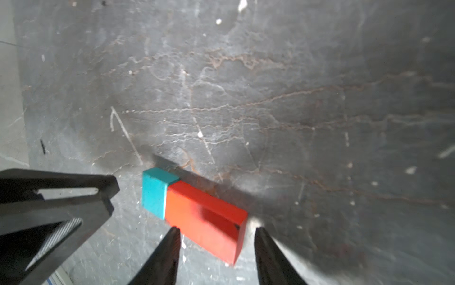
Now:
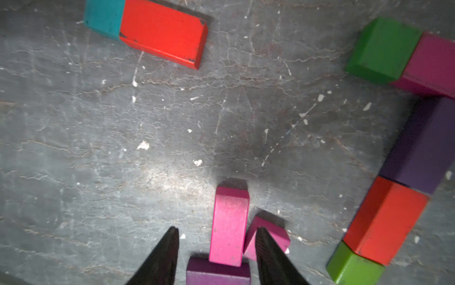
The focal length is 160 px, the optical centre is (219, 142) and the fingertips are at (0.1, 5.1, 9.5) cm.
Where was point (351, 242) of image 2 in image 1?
out of view
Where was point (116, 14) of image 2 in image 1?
[161, 203]
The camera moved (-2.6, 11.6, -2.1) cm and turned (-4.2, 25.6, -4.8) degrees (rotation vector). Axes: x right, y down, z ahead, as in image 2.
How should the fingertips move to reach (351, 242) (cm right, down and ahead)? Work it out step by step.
Same point in image 1: out of view, so can't triangulate
Depth by eye ≈ 13.5 cm
Right of the camera ≈ 11.3 cm
Down from the camera ≈ 7.8 cm
Offset = (right, down, depth) - fingertips = (11.3, 7.8, 13.5) - (0.1, 5.1, 9.5) = (11.2, 2.7, 4.0) cm
Would closing now pinch that exact spot? no
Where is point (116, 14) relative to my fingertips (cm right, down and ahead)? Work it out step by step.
Same point in image 1: (161, 203)
Lens distortion: small
Without the rotation = (161, 203) rotated by (4.2, -25.6, 4.8) degrees = (53, 198)
Shift in y = 198 - 14 = 184 px
Pixels from centre = 198 - 142 = 56 px
Depth = (focal length × move down - pixels from centre × move ahead) / shift = (160 × 11.6 - 56 × (-2.1)) / 184 = (1856 - (-117.6)) / 184 = 1973.6 / 184 = 10.7 cm
Right of the camera ≈ -6.8 cm
Down from the camera ≈ -8.0 cm
Offset = (right, down, depth) - fingertips = (-6.8, -8.0, 10.7) - (0.1, 5.1, 9.5) = (-6.9, -13.1, 1.2) cm
Would closing now pinch that exact spot? no
